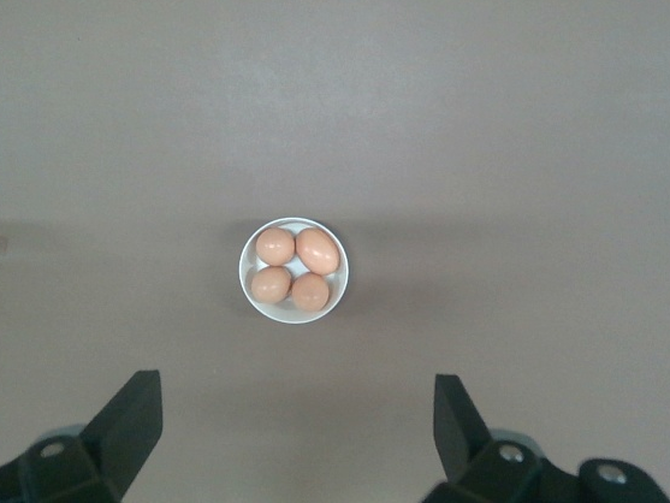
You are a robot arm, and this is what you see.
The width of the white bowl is 12.0 cm.
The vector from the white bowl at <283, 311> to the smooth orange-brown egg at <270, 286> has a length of 3.7 cm.
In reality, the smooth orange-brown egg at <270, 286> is 4.2 cm wide.
